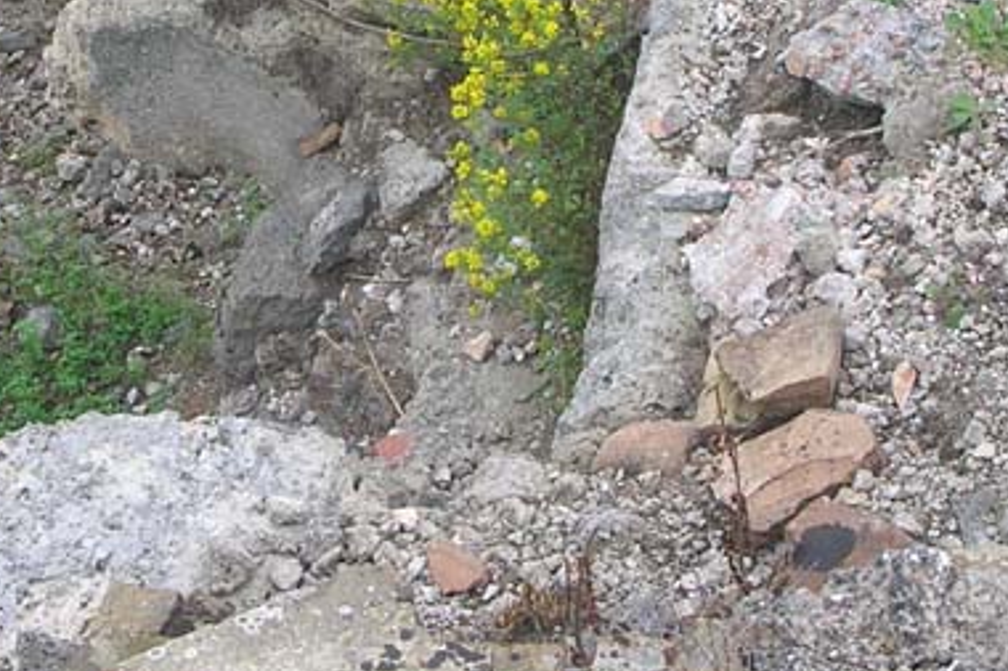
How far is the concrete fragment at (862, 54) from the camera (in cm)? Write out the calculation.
Opposite edges: (780, 56), (943, 55)
Physical size ≈ 19.5 cm
Apparent size = √((943 − 780)² + (56 − 55)²) = 163 px
Focal length ≈ 2740 px
Depth = focal length × physical size / apparent size = 2740 × 19.5 / 163 = 327.8 cm
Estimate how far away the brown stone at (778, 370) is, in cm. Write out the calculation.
Opposite edges: (712, 388), (845, 341)
Physical size ≈ 14.3 cm
Apparent size = √((845 − 712)² + (388 − 341)²) = 141 px
Depth = focal length × physical size / apparent size = 2740 × 14.3 / 141 = 277.9 cm
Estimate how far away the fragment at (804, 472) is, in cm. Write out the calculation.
Opposite edges: (727, 506), (865, 418)
Physical size ≈ 16.0 cm
Apparent size = √((865 − 727)² + (506 − 418)²) = 164 px
Depth = focal length × physical size / apparent size = 2740 × 16.0 / 164 = 267.3 cm
